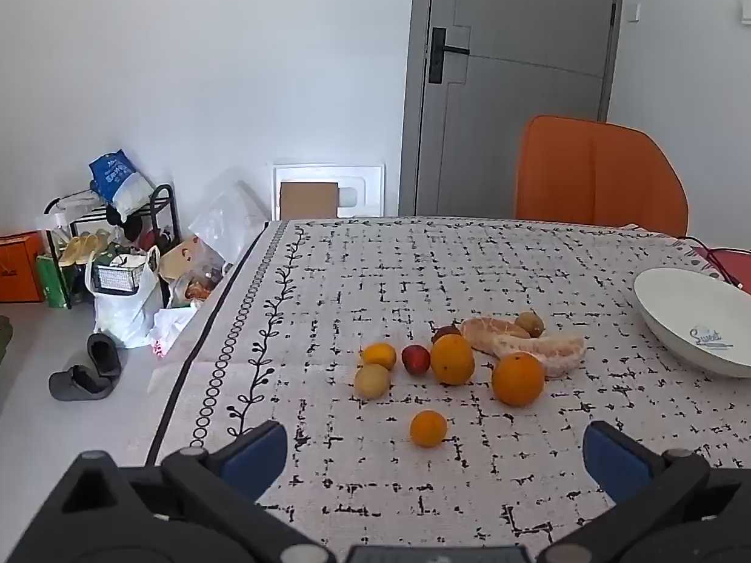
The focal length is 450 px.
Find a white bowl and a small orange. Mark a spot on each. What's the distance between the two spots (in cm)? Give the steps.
White bowl: at (706, 319), depth ≈ 47.5 cm
Small orange: at (517, 374), depth ≈ 33.3 cm
Difference in the image plane ≈ 26.5 cm
Depth difference = 47.5 - 33.3 = 14.2 cm
Straight-line distance = √(difference in the image plane² + depth difference²) = √(26.5² + 14.2²) = 30.1 cm
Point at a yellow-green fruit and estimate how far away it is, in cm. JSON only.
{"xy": [373, 382], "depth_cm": 33.1}
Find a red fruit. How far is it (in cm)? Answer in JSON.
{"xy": [416, 357], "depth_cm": 35.6}
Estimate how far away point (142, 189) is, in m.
1.52
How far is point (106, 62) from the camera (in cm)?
129.5
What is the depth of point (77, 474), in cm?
6.5
